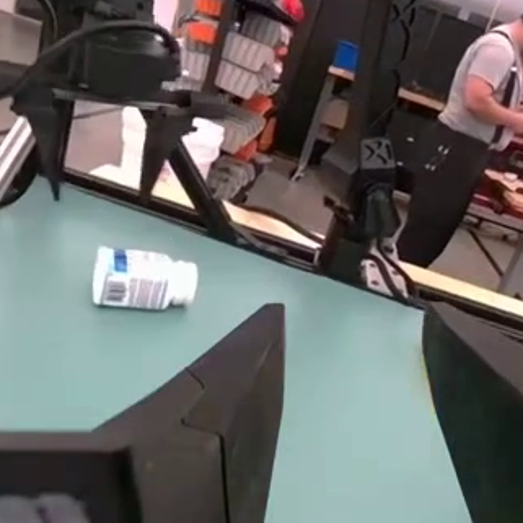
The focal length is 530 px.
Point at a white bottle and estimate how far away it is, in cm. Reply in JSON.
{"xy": [142, 281], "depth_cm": 44.9}
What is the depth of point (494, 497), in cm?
7.5
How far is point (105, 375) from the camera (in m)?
0.367
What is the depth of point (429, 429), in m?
0.429
